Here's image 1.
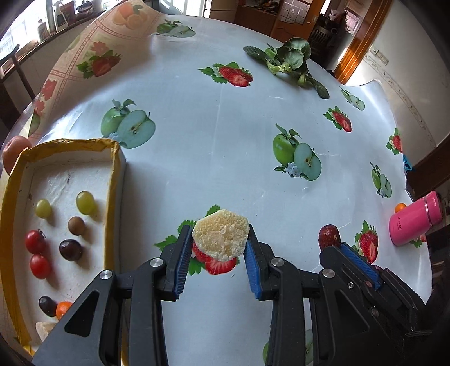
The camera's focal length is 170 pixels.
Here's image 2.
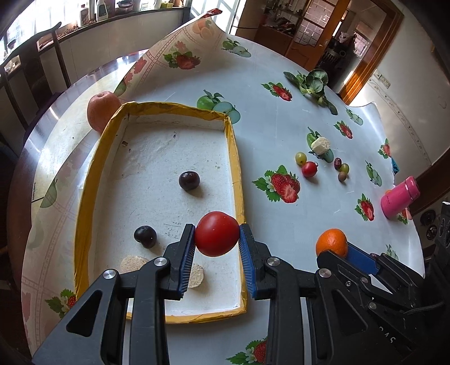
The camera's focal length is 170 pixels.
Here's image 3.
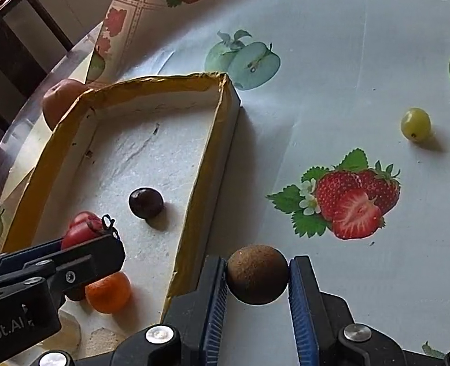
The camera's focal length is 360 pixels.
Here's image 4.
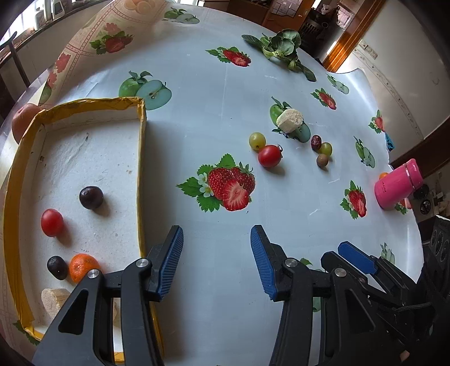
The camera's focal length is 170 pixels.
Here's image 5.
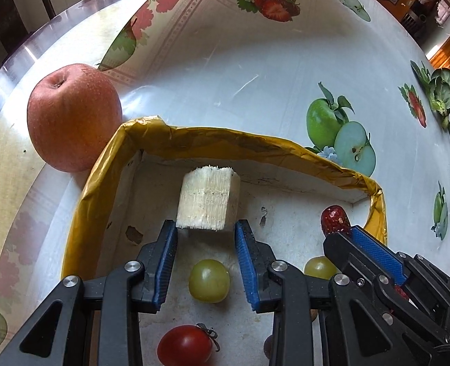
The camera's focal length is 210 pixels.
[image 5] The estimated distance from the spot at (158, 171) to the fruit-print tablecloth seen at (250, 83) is 0.106 m.
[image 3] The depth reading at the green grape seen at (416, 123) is 0.230 m.
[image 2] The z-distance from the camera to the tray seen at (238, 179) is 0.224 m.
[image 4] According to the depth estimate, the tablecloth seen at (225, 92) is 0.253 m from the camera.
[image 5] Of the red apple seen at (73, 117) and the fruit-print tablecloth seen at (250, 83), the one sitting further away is the fruit-print tablecloth.
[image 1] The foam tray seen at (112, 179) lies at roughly 0.145 m from the camera.
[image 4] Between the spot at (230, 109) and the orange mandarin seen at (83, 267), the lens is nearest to the orange mandarin seen at (83, 267).
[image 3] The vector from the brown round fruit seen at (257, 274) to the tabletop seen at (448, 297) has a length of 0.142 m.
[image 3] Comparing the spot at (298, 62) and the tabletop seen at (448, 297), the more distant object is the spot at (298, 62).
